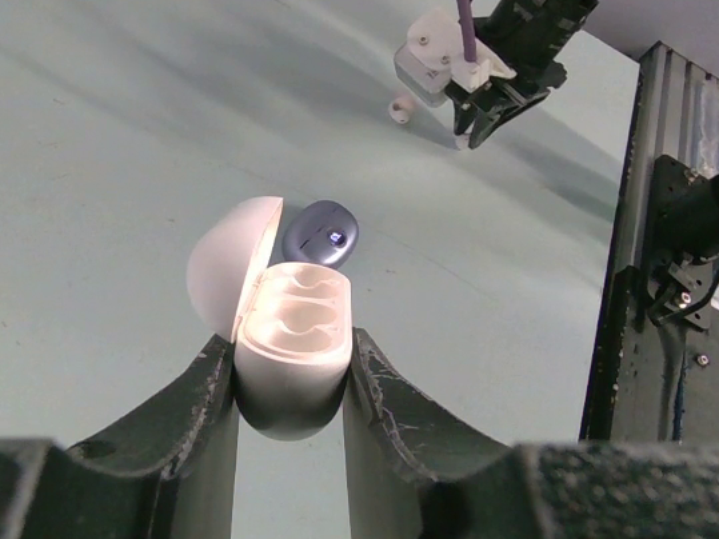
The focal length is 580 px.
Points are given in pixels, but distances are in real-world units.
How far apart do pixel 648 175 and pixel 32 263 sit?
0.58 meters

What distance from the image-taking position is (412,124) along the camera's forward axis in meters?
0.54

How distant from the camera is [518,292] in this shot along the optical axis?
49.4cm

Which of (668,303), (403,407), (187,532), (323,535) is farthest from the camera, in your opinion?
(668,303)

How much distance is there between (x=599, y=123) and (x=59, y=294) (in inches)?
22.28

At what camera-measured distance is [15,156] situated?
37.5 cm

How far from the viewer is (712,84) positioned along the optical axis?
769mm

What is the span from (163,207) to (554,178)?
37.5 centimetres

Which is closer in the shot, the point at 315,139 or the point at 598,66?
the point at 315,139

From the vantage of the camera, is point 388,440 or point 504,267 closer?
point 388,440

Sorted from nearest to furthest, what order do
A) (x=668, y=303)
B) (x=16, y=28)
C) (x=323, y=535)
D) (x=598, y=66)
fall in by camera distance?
(x=323, y=535), (x=16, y=28), (x=668, y=303), (x=598, y=66)

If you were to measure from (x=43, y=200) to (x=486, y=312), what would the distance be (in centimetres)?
34.0

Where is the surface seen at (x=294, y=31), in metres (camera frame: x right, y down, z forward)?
(-0.062, -0.224, 0.534)

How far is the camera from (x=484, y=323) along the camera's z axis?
0.47 m

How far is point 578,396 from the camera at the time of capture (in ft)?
1.54

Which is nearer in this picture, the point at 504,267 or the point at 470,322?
the point at 470,322

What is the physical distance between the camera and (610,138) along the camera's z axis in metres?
0.64

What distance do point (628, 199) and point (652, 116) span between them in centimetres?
14.7

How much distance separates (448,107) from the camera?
565 millimetres

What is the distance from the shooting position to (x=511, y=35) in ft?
1.35

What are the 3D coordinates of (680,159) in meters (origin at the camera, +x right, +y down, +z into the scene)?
(0.350, -0.121, 0.663)

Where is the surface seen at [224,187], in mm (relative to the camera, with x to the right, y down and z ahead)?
(-103, -62, 429)

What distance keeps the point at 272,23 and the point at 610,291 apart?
1.293 ft
